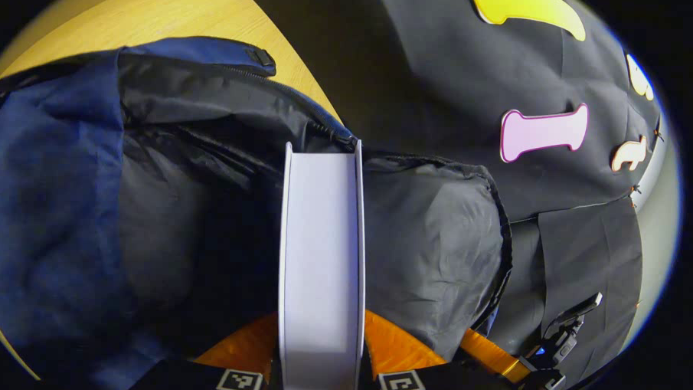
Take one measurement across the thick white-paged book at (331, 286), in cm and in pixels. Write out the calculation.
Physical span ≈ 3.7 cm
Endpoints: (279, 286), (364, 286)
Apparent span = 364 - 279 = 85 px
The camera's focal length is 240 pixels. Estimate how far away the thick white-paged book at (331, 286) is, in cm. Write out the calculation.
Distance = focal length · physical span / apparent span = 240 · 3.7 / 85 = 10.4 cm
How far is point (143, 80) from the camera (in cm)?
8.8
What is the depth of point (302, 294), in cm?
10.0
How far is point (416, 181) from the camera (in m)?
0.16
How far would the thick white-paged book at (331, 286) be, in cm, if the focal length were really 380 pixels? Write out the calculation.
Distance = focal length · physical span / apparent span = 380 · 3.7 / 85 = 16.5 cm
